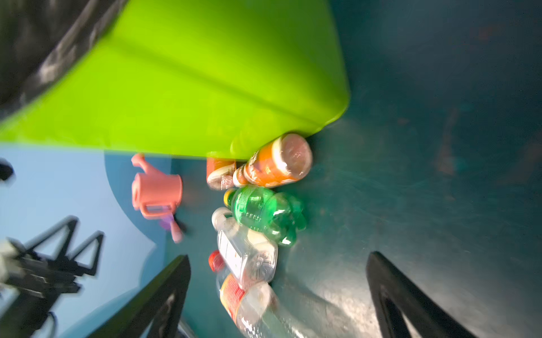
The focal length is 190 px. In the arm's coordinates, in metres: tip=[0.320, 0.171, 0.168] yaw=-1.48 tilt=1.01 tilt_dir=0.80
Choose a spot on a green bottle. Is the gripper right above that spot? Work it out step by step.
Green bottle: pixel (268, 211)
Where the gripper would land: (377, 230)
Error right in the image: about -0.109 m
Error up in the image: about 0.017 m
Image right, in the arm's axes = (cos(yaw), sin(yaw)) = (cos(-1.48), sin(-1.48)) = (0.091, -0.996)
Image up, in the arm's axes = (-sin(yaw), cos(yaw)) = (0.996, 0.091)
Move = error right * image right + error up * image up = -0.109 * (0.091, -0.996) + 0.017 * (0.996, 0.091) = (0.007, 0.110) m
Target = tip + move = (0.320, 0.171) + (0.007, 0.110) = (0.327, 0.281) m
Length of the move = sqrt(0.007^2 + 0.110^2) = 0.110 m
Lined up (within 0.02 m)? 0.110 >= 0.02, so no
